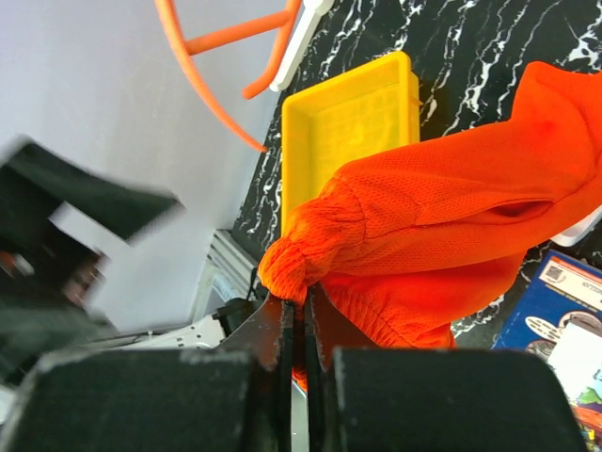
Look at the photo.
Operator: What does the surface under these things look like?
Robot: Black with white marble-like veins
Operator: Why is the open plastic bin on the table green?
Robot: The plastic bin isn't green; it's yellow.
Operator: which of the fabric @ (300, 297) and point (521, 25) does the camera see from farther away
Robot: point (521, 25)
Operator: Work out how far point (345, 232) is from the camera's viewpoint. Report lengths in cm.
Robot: 13.9cm
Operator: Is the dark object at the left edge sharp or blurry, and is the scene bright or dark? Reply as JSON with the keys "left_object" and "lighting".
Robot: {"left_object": "blurry", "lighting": "bright"}
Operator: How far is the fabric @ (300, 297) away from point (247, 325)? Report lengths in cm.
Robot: 2.4cm
